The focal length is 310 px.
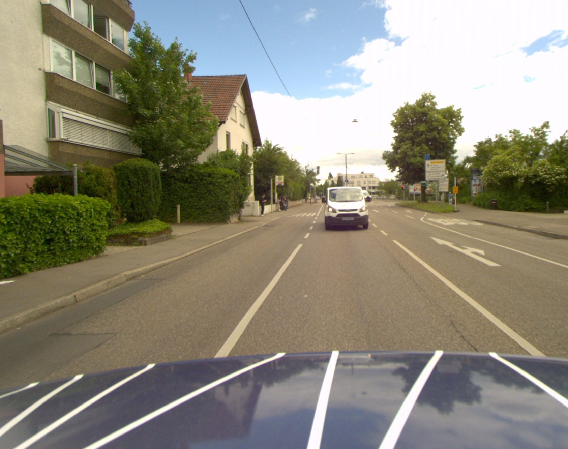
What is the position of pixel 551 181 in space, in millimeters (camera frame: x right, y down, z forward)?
(21741, -3367, 21319)

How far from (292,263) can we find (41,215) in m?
5.39

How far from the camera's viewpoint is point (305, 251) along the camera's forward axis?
9367mm

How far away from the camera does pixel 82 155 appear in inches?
592

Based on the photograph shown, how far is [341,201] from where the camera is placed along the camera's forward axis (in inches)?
621

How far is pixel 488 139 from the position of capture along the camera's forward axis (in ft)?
89.1

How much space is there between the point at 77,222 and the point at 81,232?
32cm

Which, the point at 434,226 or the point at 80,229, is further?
the point at 434,226

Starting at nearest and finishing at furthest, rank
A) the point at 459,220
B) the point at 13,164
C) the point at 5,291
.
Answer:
1. the point at 5,291
2. the point at 13,164
3. the point at 459,220

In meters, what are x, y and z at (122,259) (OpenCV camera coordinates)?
(-4.27, 0.91, 9.43)

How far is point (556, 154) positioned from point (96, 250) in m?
34.1

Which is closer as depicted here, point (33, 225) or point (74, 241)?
point (33, 225)

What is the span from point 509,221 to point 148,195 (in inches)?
732

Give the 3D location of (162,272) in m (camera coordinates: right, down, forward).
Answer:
(-2.76, 1.10, 8.06)

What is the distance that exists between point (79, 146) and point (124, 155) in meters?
2.91

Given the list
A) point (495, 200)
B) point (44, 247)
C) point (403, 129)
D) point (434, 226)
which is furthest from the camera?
point (403, 129)

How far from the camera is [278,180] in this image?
2989cm

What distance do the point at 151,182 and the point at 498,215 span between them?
2297cm

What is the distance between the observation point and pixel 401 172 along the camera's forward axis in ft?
139

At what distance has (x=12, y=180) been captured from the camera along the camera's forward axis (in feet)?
41.9

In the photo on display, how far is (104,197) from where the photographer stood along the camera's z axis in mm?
12775

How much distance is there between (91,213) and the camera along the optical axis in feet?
28.3

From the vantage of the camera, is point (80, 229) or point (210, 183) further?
point (210, 183)
